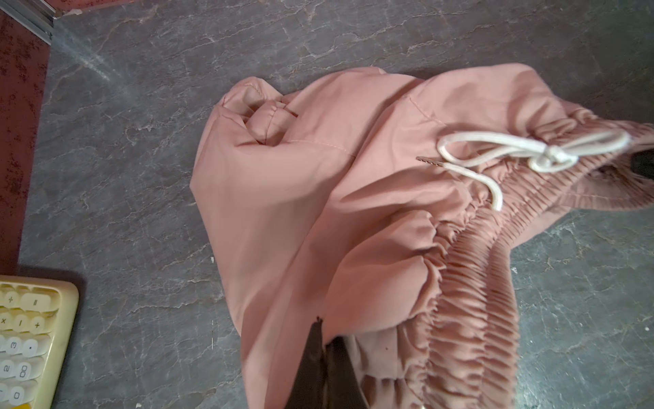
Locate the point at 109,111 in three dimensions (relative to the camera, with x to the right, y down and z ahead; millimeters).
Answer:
(-284, -112, 303)

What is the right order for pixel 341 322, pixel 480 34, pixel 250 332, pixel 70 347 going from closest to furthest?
1. pixel 341 322
2. pixel 250 332
3. pixel 70 347
4. pixel 480 34

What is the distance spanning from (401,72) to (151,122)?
0.318m

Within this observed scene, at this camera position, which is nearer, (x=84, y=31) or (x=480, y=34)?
(x=480, y=34)

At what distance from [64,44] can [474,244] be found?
56.6 cm

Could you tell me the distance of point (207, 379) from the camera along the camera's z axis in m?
0.225

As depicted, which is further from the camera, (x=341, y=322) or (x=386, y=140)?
(x=386, y=140)

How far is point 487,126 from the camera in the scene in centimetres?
17.6

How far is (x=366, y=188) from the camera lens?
0.179 m

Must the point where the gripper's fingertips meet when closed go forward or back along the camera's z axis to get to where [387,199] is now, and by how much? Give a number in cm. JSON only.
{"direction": "forward", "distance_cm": 7.5}

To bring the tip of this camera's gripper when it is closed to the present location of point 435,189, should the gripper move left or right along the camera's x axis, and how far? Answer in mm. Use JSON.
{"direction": "right", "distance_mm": 79}

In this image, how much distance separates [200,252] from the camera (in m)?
0.253

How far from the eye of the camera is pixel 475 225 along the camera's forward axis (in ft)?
0.523

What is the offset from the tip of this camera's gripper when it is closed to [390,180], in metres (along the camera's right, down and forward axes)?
(0.051, -0.067, 0.083)

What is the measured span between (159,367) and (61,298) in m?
0.120

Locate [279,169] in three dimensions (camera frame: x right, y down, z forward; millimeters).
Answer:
(-41, -29, 211)

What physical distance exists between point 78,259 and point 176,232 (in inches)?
4.65

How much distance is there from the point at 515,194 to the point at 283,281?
0.189 meters

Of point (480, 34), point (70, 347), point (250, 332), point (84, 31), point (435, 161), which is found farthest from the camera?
point (84, 31)

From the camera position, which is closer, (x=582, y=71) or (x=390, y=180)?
(x=390, y=180)

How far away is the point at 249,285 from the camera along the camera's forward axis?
0.214 metres

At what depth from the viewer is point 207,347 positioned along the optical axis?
0.232 m

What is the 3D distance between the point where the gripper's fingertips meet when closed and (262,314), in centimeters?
12.9

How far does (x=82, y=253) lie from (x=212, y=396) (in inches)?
8.35

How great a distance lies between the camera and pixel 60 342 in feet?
0.753

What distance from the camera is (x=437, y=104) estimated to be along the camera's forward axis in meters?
0.183

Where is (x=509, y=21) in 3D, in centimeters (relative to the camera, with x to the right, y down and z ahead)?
(22.6, -20.7, 28.0)
